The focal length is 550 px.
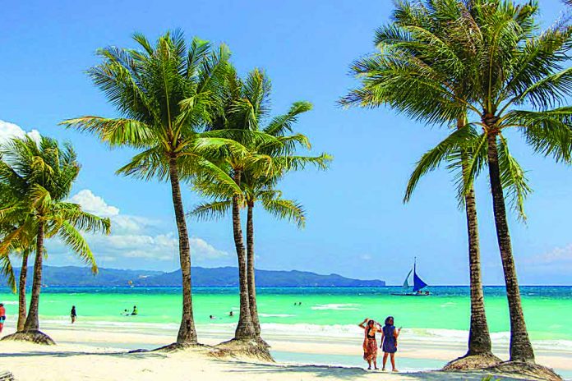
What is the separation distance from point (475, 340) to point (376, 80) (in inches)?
249

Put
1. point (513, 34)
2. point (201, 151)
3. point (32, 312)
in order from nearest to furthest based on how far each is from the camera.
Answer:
1. point (513, 34)
2. point (201, 151)
3. point (32, 312)

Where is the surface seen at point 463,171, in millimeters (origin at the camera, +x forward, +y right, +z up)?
(13289, 4282, 467)

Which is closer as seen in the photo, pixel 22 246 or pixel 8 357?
pixel 8 357

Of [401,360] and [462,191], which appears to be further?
[401,360]

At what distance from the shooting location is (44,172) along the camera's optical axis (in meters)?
18.3

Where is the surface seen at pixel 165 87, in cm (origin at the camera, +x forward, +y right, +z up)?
(1488, -326, 279)

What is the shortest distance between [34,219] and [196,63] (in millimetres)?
7912

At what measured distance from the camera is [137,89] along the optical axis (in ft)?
48.8

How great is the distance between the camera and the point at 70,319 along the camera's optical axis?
42750mm

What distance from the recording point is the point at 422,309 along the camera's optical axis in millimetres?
53906

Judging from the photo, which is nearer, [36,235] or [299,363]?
[299,363]

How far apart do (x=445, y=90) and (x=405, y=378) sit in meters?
6.18

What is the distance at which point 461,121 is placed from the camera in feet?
44.5

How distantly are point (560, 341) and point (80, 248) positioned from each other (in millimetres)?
21929

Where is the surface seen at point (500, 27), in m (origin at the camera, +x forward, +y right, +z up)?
(11.22, 4.39, 3.33)

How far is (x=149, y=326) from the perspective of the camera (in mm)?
35812

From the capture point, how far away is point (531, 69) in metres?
11.8

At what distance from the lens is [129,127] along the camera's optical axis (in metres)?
13.7

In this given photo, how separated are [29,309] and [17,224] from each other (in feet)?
11.3

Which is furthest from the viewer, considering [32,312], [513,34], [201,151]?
[32,312]

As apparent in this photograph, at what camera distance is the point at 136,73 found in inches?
596

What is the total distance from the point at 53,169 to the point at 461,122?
1335 centimetres
